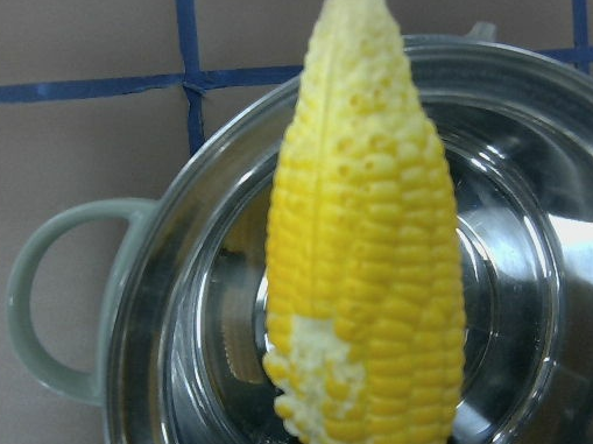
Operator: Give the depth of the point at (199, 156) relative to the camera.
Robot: 17.8 centimeters
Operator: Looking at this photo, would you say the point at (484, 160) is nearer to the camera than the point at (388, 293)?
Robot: no
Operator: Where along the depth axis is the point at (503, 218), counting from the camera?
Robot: 27.6 centimeters
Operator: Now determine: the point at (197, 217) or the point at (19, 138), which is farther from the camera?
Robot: the point at (19, 138)
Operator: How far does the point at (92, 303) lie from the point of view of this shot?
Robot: 30.6 centimeters
